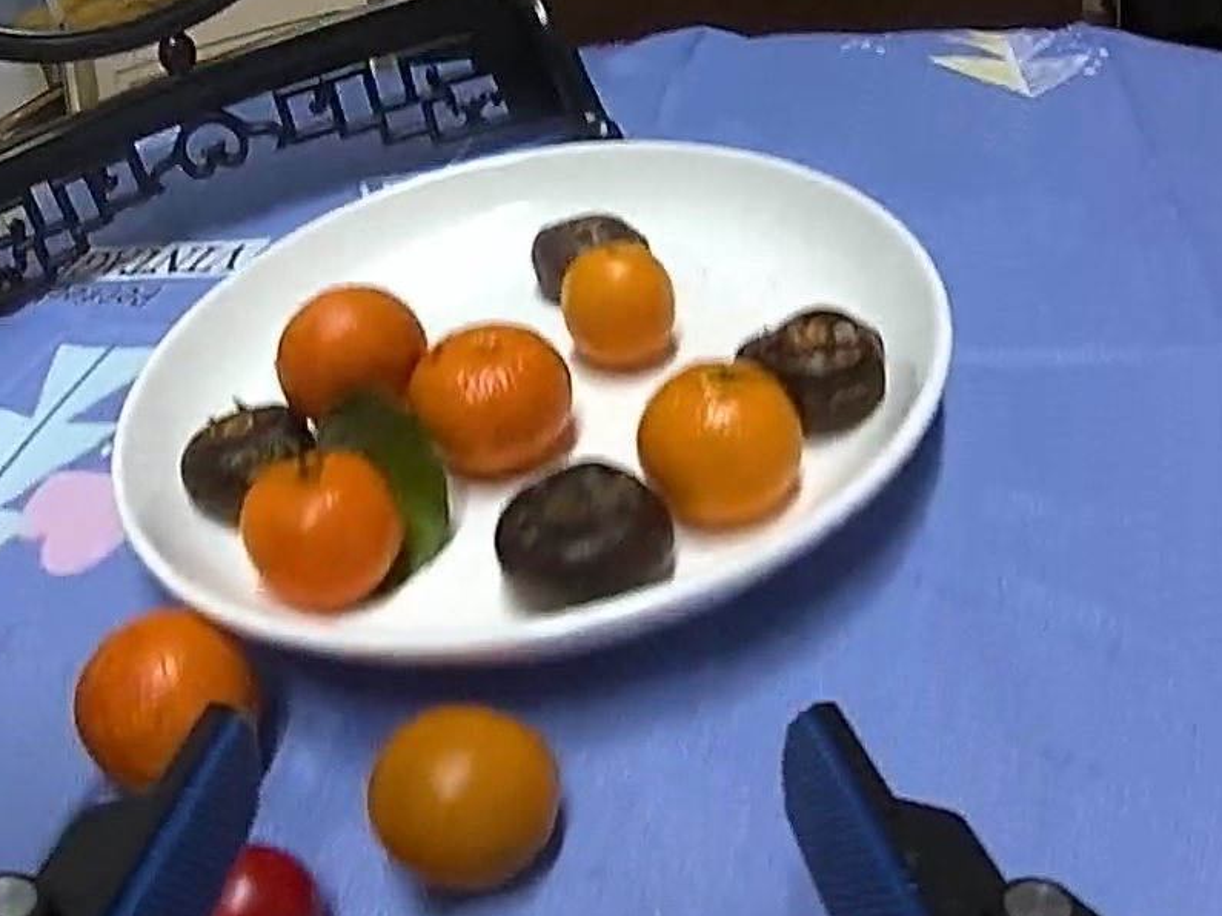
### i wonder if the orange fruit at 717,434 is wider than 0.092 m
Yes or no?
No

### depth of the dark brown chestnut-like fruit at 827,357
0.239 m

